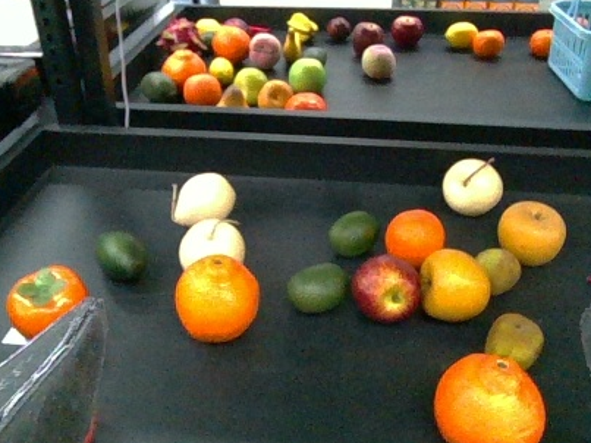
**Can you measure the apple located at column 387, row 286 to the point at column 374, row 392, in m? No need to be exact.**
0.12 m

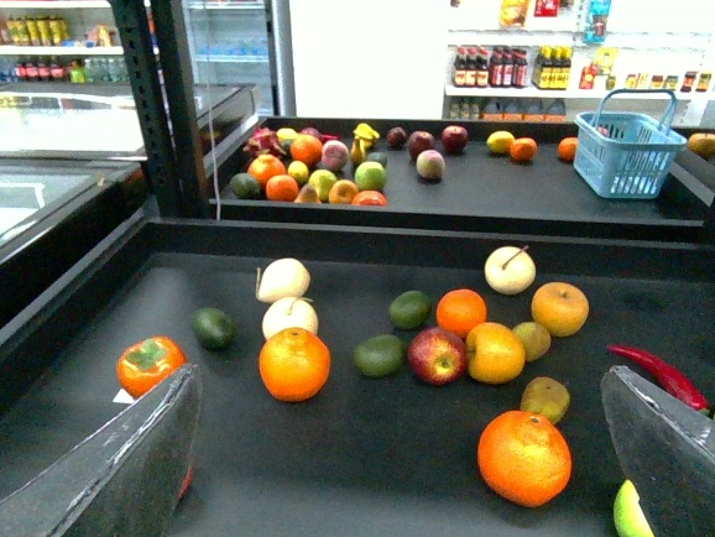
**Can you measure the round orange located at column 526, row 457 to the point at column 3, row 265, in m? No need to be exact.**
0.78 m

